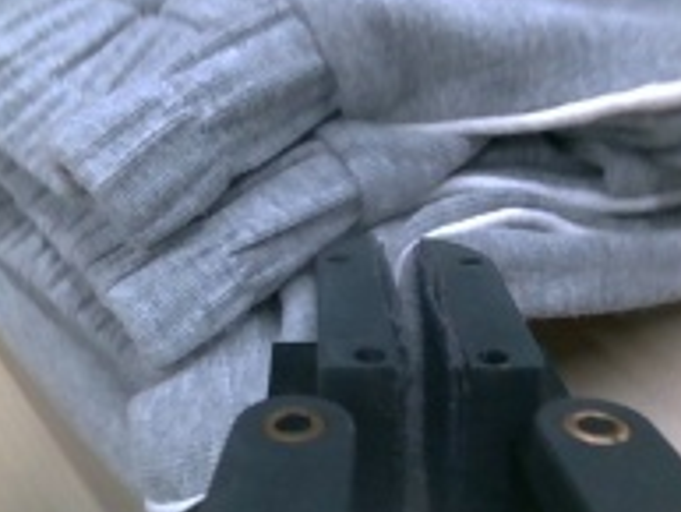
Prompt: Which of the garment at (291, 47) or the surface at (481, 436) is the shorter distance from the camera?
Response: The surface at (481, 436).

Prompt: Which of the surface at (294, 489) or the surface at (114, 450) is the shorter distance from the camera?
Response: The surface at (294, 489).

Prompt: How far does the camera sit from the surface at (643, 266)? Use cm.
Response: Roughly 12.3 cm.

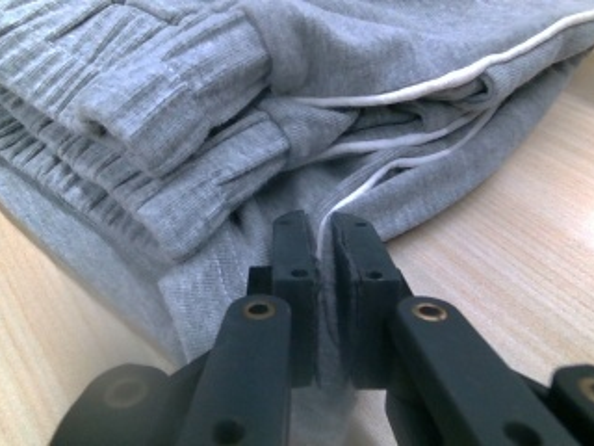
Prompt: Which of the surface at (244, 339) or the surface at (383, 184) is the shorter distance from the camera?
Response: The surface at (244, 339).

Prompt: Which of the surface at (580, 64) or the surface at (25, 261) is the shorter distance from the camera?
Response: The surface at (25, 261).

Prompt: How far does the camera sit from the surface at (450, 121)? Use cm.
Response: Roughly 11.1 cm.

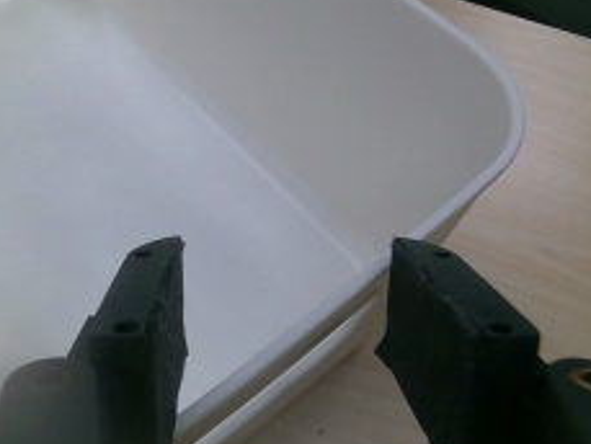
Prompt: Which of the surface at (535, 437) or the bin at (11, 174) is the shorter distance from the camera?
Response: The surface at (535, 437).

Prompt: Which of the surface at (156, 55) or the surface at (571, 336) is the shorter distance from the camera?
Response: The surface at (571, 336).

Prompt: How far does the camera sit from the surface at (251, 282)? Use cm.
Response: Roughly 21.7 cm.

